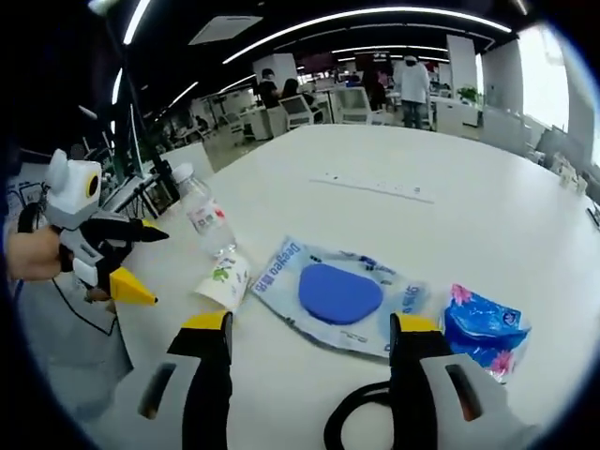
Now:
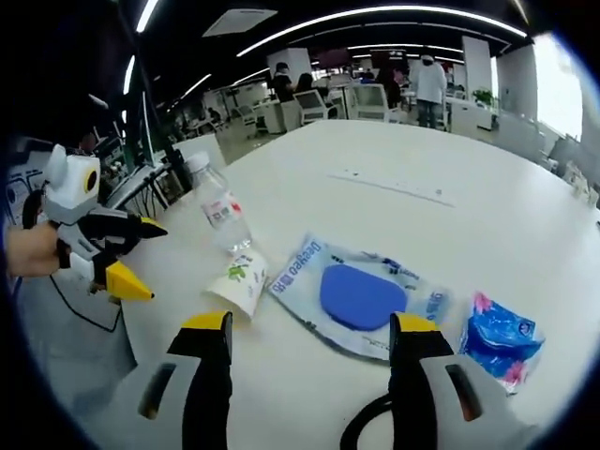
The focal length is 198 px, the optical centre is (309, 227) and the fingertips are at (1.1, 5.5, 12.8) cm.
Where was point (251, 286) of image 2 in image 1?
[234, 286]
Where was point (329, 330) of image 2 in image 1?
[308, 325]
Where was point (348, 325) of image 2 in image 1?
[325, 320]
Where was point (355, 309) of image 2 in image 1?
[333, 305]
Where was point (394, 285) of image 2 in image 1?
[370, 281]
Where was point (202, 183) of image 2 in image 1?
[189, 192]
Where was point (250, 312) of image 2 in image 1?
[234, 311]
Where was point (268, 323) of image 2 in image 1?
[251, 321]
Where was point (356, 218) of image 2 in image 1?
[335, 220]
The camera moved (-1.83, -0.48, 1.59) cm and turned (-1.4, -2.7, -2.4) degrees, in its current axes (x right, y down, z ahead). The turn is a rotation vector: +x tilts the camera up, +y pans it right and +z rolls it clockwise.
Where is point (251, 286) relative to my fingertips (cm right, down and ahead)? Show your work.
In image 1: (234, 286)
Lens distortion: too large to triangulate
Depth by eye ≈ 21.8 cm
Right of the camera ≈ -6.7 cm
Down from the camera ≈ 6.8 cm
Offset = (right, down, depth) - fingertips = (-6.7, 6.8, 21.8) - (1.1, 5.5, 12.8) = (-7.8, 1.3, 9.0) cm
Between the fingers? no
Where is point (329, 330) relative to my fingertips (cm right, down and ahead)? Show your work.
In image 1: (308, 325)
Lens distortion: too large to triangulate
Depth by eye ≈ 19.3 cm
Right of the camera ≈ 2.2 cm
Down from the camera ≈ 11.1 cm
Offset = (right, down, depth) - fingertips = (2.2, 11.1, 19.3) - (1.1, 5.5, 12.8) = (1.1, 5.6, 6.5) cm
Between the fingers? no
